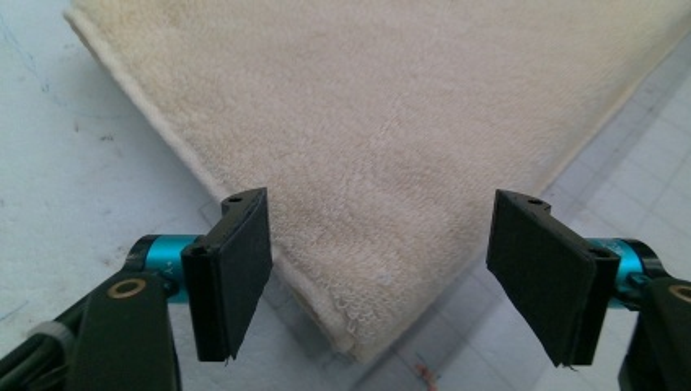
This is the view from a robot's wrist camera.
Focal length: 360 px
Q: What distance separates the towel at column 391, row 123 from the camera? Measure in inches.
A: 4.6 inches.
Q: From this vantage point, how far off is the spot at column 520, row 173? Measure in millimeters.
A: 107 millimeters.
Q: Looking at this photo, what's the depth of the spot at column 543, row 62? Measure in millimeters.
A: 145 millimeters.
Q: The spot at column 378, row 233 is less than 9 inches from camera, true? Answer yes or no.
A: Yes.
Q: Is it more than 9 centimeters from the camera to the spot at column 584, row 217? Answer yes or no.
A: Yes.
